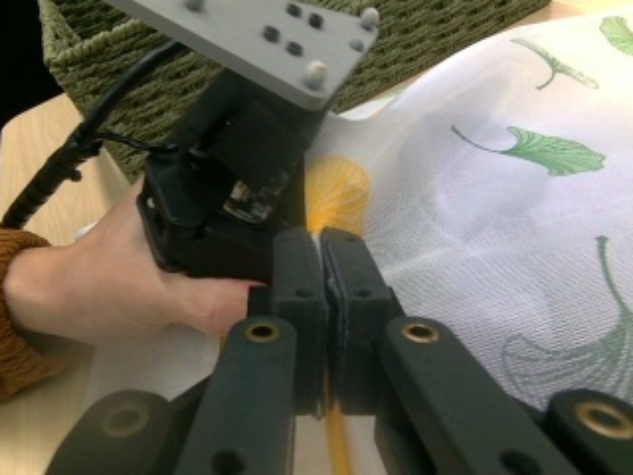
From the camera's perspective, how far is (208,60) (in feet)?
0.863

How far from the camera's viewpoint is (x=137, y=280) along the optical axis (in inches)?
6.11

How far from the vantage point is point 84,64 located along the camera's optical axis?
0.754 feet

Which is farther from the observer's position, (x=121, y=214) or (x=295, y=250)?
(x=121, y=214)

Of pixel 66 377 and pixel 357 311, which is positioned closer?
pixel 357 311

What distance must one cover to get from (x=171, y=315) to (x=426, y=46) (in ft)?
0.948

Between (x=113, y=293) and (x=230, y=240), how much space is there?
0.193ft

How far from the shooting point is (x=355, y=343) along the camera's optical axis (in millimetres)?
79

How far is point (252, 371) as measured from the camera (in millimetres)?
61

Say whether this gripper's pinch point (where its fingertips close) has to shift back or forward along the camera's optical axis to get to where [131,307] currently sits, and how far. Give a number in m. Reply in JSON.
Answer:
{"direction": "forward", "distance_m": 0.045}

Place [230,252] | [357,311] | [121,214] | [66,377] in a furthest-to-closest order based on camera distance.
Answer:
[66,377] → [121,214] → [230,252] → [357,311]

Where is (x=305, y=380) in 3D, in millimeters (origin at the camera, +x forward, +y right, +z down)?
(79, -2, 26)

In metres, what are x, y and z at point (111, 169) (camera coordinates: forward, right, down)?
(0.359, -0.178, -0.059)

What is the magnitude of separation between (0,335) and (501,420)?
0.217 m

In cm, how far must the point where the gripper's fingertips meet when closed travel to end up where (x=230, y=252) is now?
3.8

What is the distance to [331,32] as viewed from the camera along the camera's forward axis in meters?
0.126

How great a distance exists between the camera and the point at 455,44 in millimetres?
352

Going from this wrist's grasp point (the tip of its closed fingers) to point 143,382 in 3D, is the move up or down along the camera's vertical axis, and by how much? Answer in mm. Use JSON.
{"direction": "down", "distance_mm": 71}

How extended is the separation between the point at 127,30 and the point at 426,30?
21.5cm

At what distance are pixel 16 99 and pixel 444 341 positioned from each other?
1003 mm

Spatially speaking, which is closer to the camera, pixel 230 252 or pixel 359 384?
pixel 359 384

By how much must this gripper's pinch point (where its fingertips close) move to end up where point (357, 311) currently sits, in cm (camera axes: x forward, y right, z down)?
(-3.5, 0.9, 0.7)

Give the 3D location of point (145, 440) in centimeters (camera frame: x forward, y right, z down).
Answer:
(5.0, -2.1, 2.4)

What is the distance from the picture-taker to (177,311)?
5.89 inches

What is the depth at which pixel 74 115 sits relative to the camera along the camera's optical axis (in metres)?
0.438

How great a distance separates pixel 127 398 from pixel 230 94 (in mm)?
98

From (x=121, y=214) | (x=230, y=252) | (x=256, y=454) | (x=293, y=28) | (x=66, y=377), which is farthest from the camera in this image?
(x=66, y=377)
